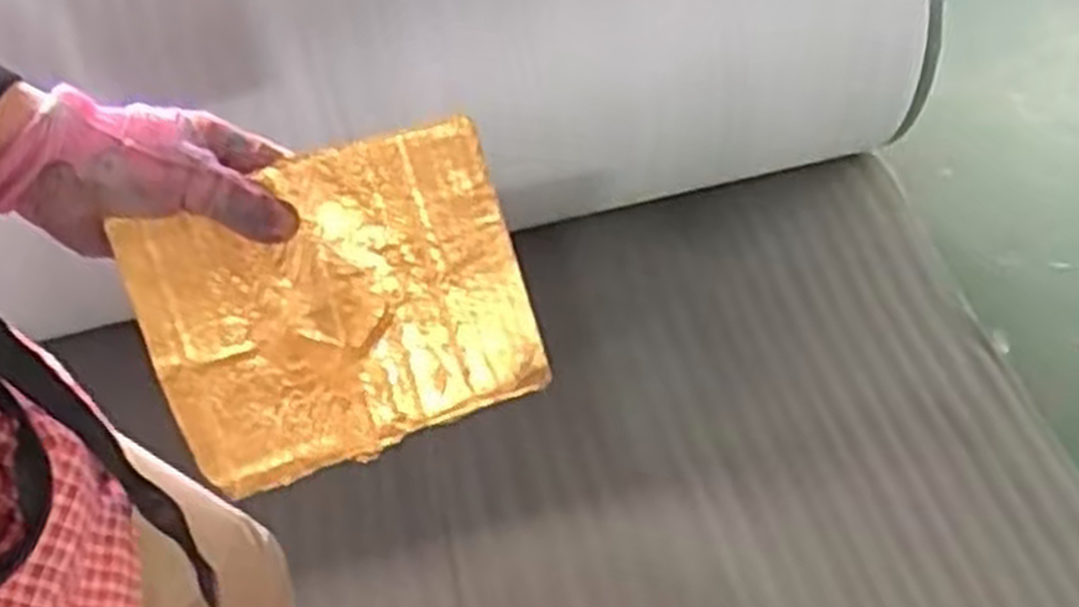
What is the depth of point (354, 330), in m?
0.480
